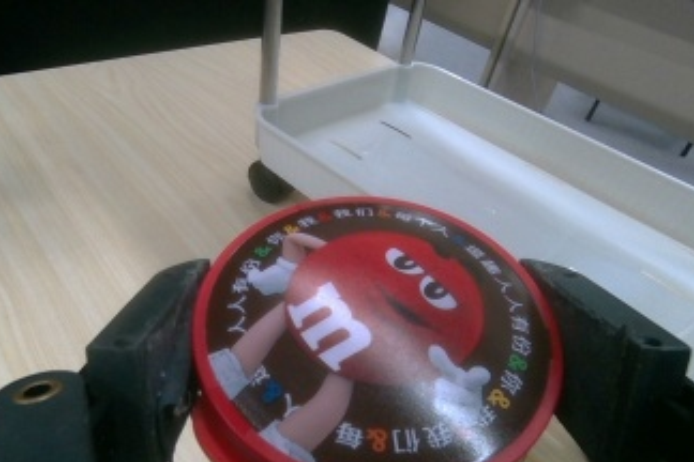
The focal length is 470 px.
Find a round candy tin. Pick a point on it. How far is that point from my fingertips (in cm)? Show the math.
Where the fingertips would meet: pixel (357, 283), depth ≈ 11.2 cm
Round candy tin: pixel (380, 349), depth ≈ 7.9 cm
Ahead = object depth - fingertip depth = 7.9 - 11.2 = -3.3 cm
Right of the fingertips ≈ 0.1 cm
Down from the fingertips ≈ 0.9 cm
Straight-line distance = sqrt(ahead^2 + right^2 + down^2) = sqrt((-3.3)^2 + 0.1^2 + 0.9^2) = 3.4 cm
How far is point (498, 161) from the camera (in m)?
0.394
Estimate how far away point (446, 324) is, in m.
0.084
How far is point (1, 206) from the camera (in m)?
0.331
